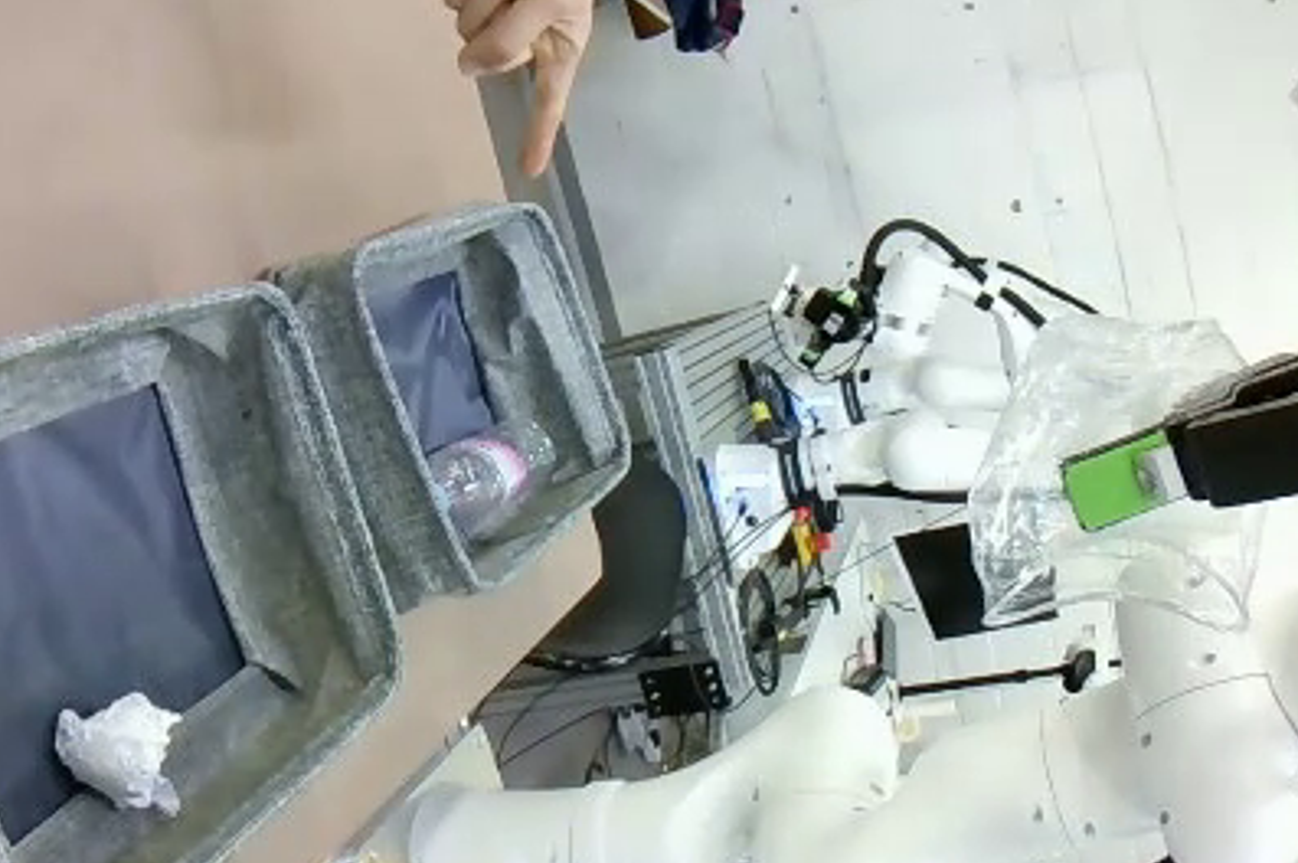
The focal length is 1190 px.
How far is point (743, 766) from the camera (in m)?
0.919
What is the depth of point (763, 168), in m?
3.365
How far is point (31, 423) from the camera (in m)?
0.481
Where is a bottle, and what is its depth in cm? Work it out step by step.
Position in the image: (488, 475)
Endpoints: (478, 435), (516, 511)
Size in the image = sqrt((516 - 478)**2 + (511 - 435)**2) = 85 px
Actual size ~ 5.9 cm
Distance = focal length * actual size / size in the image = 1190 * 5.9 / 85 = 82.6 cm
